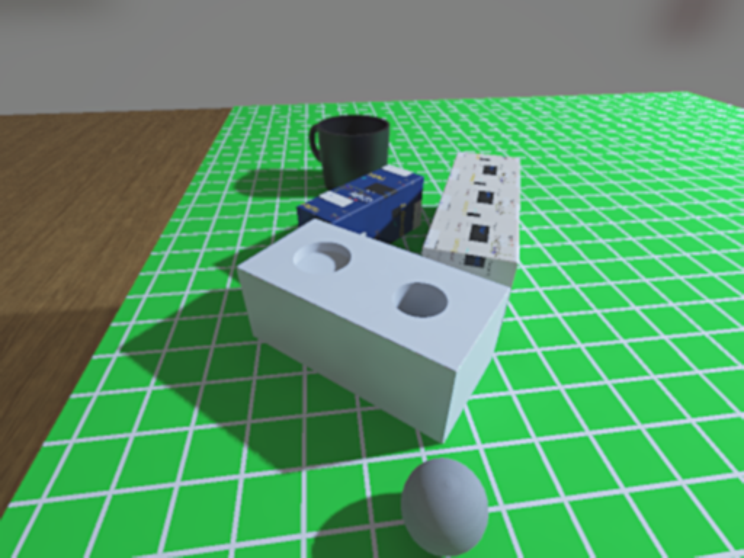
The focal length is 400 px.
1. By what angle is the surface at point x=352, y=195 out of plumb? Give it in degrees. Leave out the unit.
90
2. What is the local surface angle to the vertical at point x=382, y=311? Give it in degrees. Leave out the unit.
90
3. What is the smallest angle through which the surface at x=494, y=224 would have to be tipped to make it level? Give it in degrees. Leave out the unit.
0
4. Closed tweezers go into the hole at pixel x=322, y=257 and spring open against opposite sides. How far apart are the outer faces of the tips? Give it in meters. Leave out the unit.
0.04
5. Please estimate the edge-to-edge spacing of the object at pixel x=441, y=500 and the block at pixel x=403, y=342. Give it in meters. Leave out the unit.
0.02
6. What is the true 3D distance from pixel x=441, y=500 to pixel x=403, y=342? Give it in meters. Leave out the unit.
0.07
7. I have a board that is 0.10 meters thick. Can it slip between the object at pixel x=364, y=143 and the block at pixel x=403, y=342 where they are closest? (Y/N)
Y
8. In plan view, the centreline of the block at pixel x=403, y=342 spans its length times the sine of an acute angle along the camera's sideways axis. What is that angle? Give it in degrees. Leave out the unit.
56
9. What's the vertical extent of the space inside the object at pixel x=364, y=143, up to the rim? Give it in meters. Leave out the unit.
0.07
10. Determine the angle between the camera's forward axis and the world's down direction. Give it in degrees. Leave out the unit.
53
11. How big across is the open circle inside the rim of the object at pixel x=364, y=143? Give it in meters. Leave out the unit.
0.08
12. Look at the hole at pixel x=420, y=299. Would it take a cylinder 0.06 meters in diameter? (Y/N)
N
